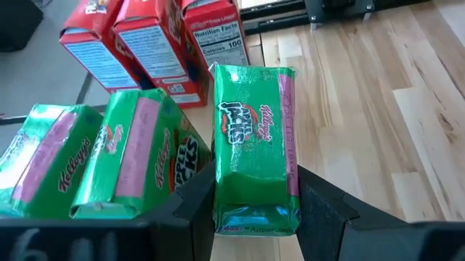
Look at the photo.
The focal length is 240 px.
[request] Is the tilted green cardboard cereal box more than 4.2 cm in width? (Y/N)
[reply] N
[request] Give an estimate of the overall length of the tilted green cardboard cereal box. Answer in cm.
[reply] 7.0 cm
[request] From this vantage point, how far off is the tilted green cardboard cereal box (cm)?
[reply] 8.9 cm
